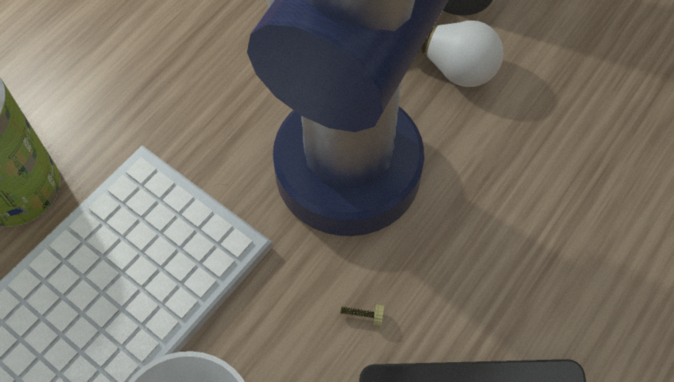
Estimate the camera's range to the bulb @ (465, 52). No need to be exact.

The depth is 24 inches.

Tell me the distance from the camera to the bolt @ (368, 313). No need to be exact.

Roughly 22 inches.

Distance of the bulb @ (465, 52) relative to the bolt @ (368, 313)? No need to be exact.

Looks like 8 inches.

State how much farther from the camera point (19, 192) is than point (256, 37). No need to be exact.

Close to 5 inches.

